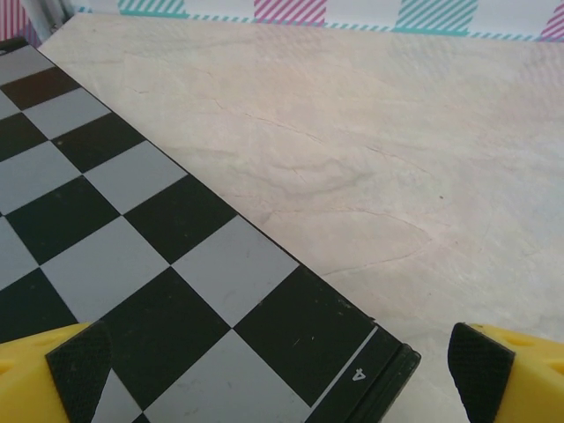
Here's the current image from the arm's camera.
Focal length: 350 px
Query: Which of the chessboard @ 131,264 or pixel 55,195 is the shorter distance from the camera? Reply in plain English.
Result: Of the two, the chessboard @ 131,264 and pixel 55,195, the one nearest the camera is the chessboard @ 131,264.
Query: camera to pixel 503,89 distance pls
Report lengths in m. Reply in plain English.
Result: The distance from the camera to pixel 503,89 is 0.322 m.
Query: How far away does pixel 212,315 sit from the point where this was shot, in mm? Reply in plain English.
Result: The range from the camera to pixel 212,315 is 137 mm.
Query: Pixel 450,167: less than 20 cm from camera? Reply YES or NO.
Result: NO.
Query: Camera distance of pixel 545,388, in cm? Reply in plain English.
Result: Measured from the camera, pixel 545,388 is 6.2 cm away.
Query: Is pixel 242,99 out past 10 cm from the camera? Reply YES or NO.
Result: YES.
